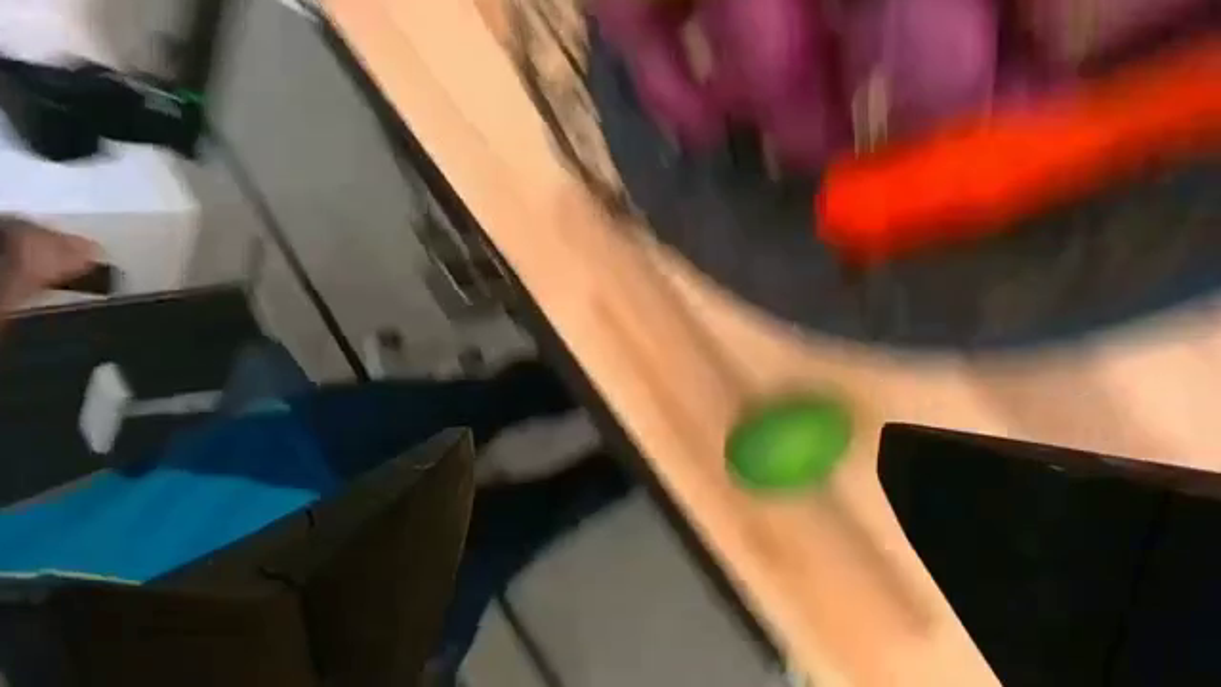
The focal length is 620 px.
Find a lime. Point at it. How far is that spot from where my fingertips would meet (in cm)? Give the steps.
Where the fingertips would meet: at (682, 448), depth ≈ 10.9 cm
Lime: at (786, 445), depth ≈ 30.4 cm
Ahead = object depth − fingertip depth = 30.4 − 10.9 = 19.5 cm
Right of the fingertips ≈ 7.1 cm
Down from the fingertips ≈ 3.2 cm
Straight-line distance = √(ahead² + right² + down²) = √(19.5² + 7.1² + 3.2²) = 21.0 cm
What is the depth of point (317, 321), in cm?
228.1
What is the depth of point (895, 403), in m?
0.31
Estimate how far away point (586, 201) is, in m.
0.39
